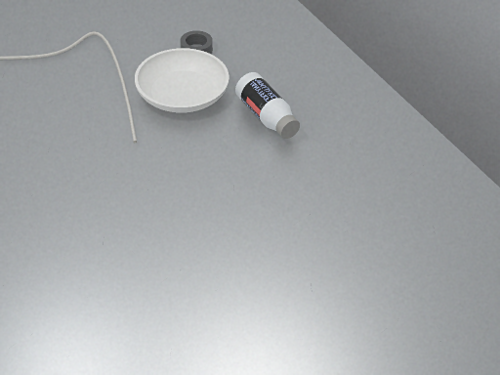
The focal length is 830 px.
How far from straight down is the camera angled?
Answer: 44°
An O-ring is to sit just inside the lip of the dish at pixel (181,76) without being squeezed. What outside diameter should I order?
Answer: 123 millimetres
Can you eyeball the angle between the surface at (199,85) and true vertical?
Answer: 90°
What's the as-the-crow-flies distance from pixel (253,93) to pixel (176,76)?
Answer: 139 millimetres
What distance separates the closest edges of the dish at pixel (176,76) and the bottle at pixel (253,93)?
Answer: 13 millimetres
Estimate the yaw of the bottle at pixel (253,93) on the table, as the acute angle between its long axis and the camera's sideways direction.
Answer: 58°
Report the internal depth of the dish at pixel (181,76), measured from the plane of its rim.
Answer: 24 millimetres
